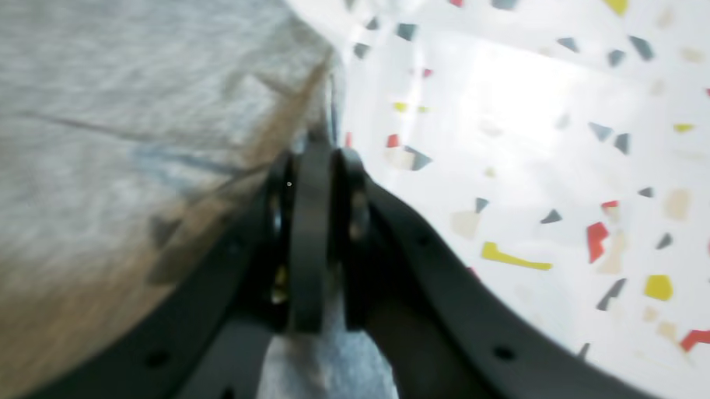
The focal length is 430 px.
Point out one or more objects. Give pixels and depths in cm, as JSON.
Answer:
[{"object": "cloth", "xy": [46, 127], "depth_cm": 12.6}]

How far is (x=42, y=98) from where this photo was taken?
125 millimetres

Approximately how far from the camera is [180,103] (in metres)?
0.131

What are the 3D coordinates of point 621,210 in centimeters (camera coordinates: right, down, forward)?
(10.5, 0.4, 17.6)

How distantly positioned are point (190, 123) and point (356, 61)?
0.065 meters

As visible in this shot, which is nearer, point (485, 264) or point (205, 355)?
point (205, 355)

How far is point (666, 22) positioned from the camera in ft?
0.562

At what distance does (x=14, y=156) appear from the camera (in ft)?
0.413

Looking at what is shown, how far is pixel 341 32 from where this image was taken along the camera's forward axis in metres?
0.157

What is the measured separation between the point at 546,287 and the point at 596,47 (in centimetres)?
9.5

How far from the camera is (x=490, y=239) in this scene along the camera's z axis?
0.171m

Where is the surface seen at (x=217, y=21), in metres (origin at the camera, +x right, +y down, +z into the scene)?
(-0.044, -0.057, 0.132)

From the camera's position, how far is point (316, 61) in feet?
0.472

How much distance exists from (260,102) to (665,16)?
0.160 meters

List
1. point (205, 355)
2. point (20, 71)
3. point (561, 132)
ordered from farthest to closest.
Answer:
point (561, 132)
point (20, 71)
point (205, 355)

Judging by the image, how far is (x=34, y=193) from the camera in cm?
12.7

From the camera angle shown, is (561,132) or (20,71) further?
(561,132)

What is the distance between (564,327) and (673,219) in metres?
0.061
